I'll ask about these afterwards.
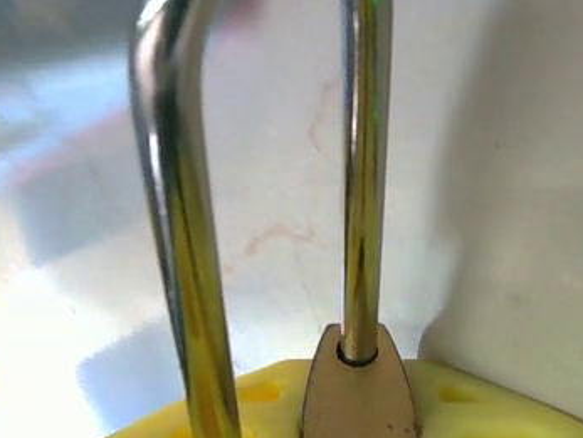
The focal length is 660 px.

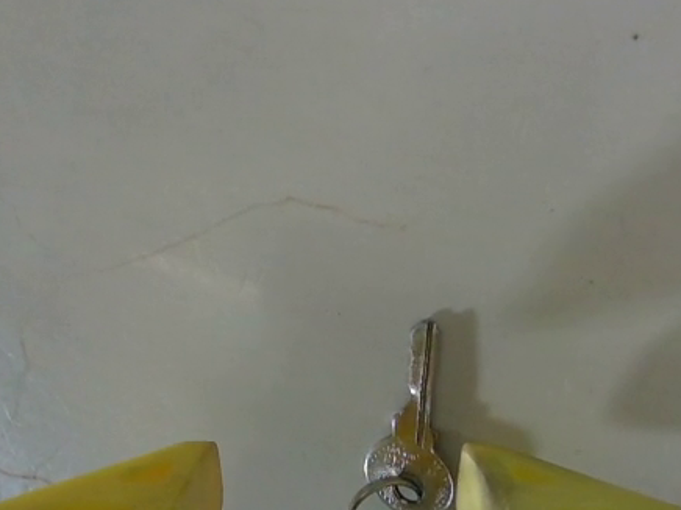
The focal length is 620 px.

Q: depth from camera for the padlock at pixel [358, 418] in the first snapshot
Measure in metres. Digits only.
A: 0.074
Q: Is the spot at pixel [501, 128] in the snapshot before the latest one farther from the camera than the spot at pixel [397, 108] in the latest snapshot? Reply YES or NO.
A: NO
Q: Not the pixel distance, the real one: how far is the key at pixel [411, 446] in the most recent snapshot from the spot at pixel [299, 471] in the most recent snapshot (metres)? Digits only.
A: 0.022
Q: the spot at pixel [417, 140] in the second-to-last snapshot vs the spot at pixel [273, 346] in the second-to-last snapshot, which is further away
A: spot at pixel [273, 346] in the second-to-last snapshot
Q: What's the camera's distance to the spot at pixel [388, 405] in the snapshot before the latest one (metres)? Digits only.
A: 0.075
